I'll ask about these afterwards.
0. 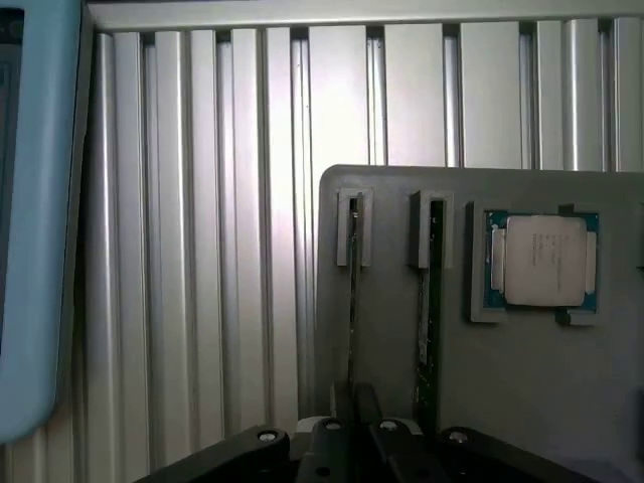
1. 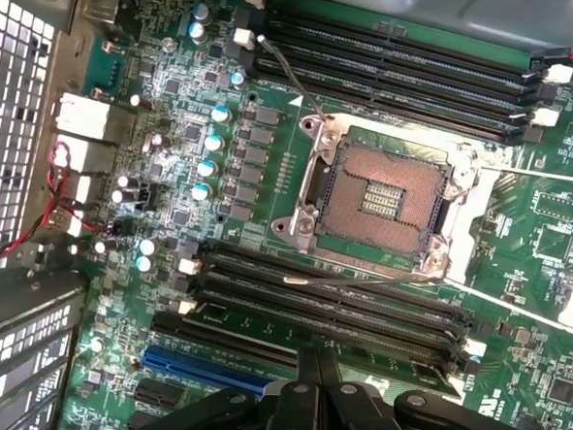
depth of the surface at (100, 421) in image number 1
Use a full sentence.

From the lens, the surface at (100, 421) in image number 1 is about 0.220 m away.

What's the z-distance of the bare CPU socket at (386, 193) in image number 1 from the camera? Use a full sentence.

The distance between the lens and the bare CPU socket at (386, 193) in image number 1 is 0.201 m.

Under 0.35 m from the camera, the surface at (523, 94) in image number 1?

Yes.

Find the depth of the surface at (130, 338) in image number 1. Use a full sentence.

From the lens, the surface at (130, 338) in image number 1 is about 0.215 m away.

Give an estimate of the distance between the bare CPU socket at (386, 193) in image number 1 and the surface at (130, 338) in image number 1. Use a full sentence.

Measured in 3D, the distance from the bare CPU socket at (386, 193) in image number 1 to the surface at (130, 338) in image number 1 is 0.163 m.

